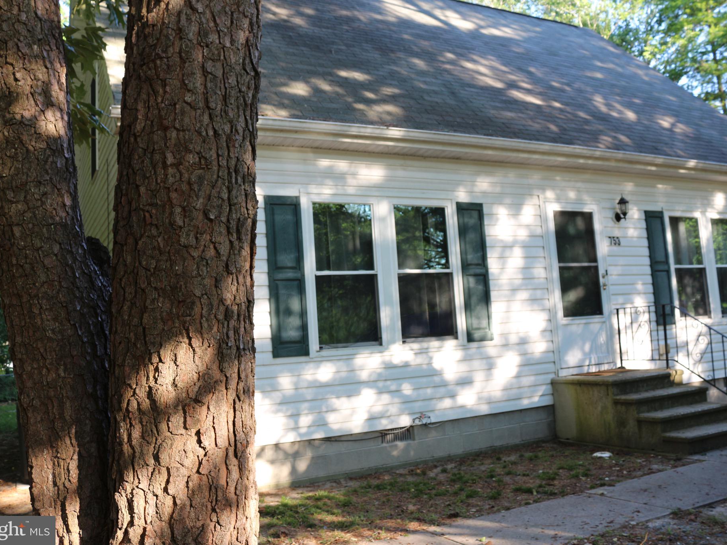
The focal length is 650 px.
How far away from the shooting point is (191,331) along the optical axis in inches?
85.1

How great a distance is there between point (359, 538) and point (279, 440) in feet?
6.12

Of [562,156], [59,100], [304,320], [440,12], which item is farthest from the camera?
[440,12]

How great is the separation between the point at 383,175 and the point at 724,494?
4.45 m

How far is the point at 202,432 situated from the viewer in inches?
84.5

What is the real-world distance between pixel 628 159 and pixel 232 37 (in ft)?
24.2

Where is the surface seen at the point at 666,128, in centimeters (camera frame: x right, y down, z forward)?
(487, -232, 1034)

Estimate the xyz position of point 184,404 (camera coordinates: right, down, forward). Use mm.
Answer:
(-587, 432, 2141)

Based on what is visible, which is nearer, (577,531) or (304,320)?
(577,531)

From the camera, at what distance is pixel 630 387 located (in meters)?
7.41

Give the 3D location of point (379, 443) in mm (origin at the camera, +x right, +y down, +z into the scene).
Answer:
(172, 1810, 6857)

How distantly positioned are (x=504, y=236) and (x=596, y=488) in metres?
3.28

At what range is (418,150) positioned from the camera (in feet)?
23.9

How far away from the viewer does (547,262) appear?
820 centimetres

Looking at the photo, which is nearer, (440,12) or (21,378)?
(21,378)

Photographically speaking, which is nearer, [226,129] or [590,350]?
[226,129]

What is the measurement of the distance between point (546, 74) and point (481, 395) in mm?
5885

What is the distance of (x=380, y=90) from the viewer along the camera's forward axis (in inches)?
312

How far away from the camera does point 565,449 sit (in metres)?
7.43

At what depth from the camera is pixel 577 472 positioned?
623 cm

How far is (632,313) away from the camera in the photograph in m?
8.73

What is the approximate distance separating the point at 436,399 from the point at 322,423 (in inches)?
55.1

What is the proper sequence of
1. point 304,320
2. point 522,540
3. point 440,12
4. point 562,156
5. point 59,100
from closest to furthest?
point 59,100
point 522,540
point 304,320
point 562,156
point 440,12
